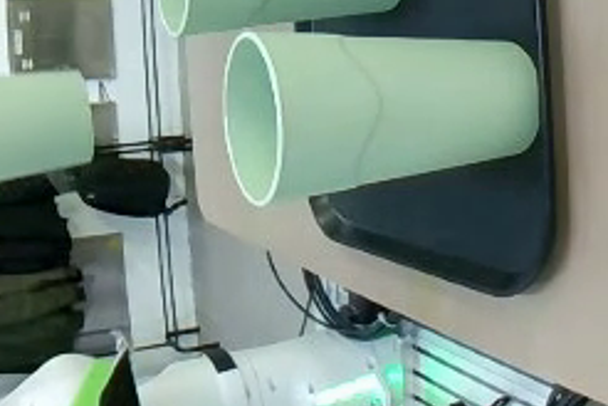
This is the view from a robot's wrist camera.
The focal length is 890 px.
Verify: width of the cup at pixel (325, 110) > 170 mm? no
